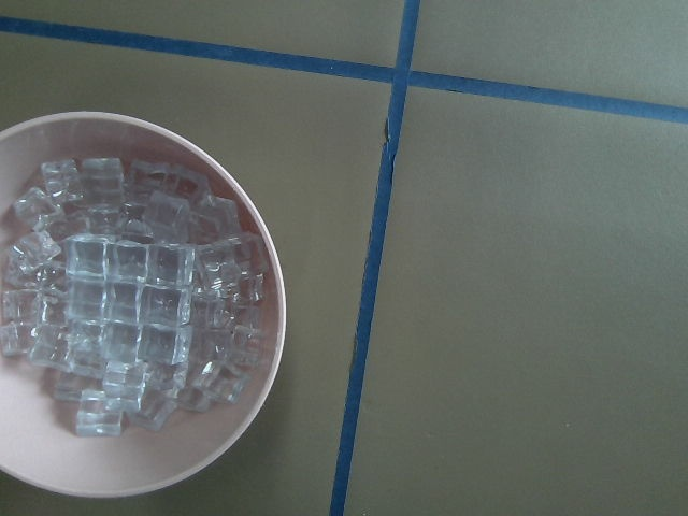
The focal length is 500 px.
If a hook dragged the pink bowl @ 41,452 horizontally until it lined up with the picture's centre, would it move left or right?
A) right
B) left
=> A)
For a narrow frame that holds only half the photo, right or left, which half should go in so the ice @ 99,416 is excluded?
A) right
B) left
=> A)
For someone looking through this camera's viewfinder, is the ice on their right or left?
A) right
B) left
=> B)
